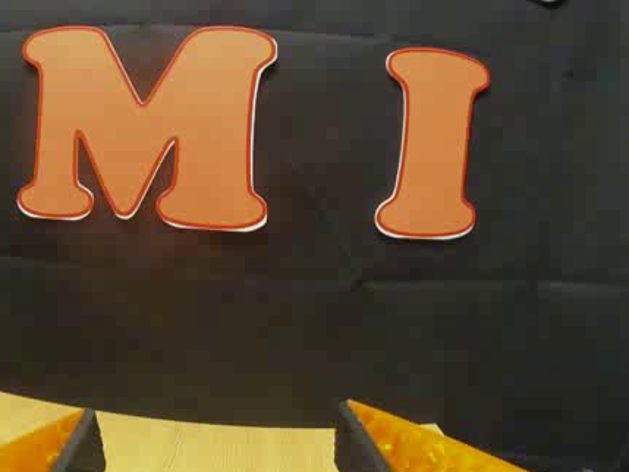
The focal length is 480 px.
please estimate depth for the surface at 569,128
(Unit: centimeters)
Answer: 74.4
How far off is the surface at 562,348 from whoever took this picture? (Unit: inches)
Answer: 31.0
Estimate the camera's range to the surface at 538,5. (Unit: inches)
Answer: 28.2
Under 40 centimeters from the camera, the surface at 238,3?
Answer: nope
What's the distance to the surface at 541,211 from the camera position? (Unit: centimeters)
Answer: 75.4
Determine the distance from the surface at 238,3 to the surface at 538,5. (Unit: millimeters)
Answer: 538
